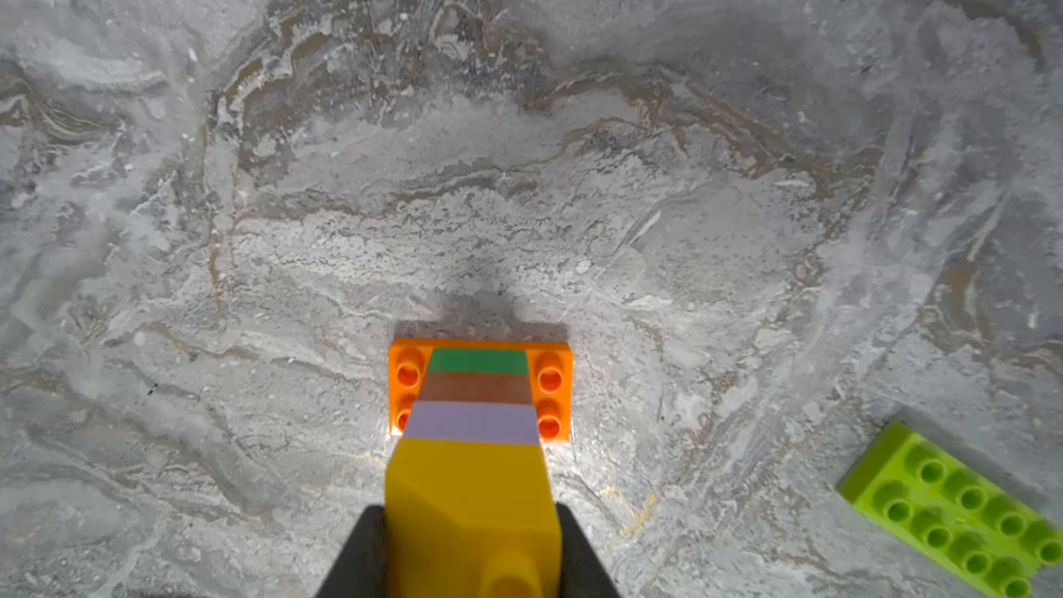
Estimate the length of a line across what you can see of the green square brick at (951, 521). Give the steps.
Actual span ≈ 3.0 cm
Edges: (928, 556), (982, 477)
Apparent span = √((982 - 928)² + (556 - 477)²) = 96 px
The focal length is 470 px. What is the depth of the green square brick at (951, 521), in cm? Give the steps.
Depth = focal length × actual span / apparent span = 470 × 3.0 / 96 = 14.7 cm
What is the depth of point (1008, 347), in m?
0.158
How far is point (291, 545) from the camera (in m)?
0.183
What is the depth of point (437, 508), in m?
0.082
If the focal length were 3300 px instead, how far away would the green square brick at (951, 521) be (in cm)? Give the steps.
Depth = focal length × actual span / apparent span = 3300 × 3.0 / 96 = 103.1 cm
